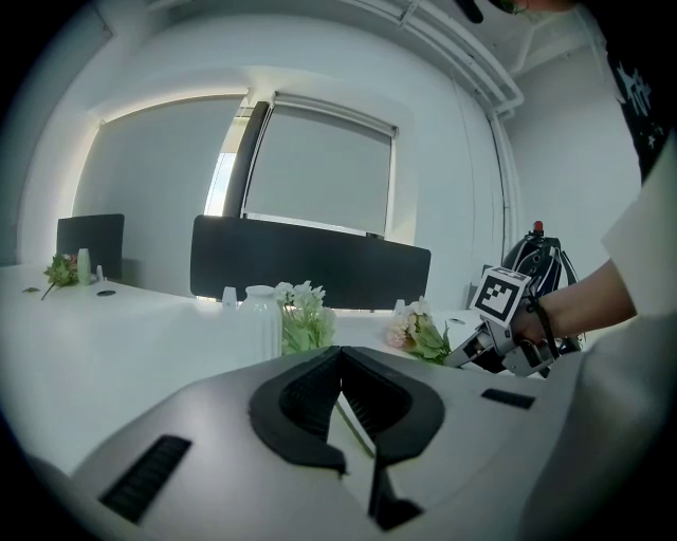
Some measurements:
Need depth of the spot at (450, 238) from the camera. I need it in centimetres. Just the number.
70.7

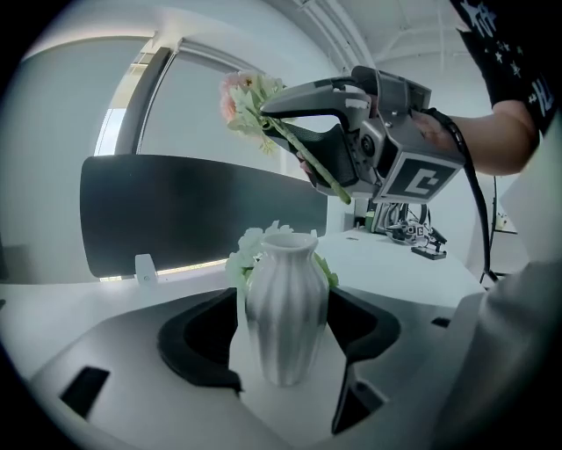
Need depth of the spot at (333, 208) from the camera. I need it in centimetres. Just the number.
86.9

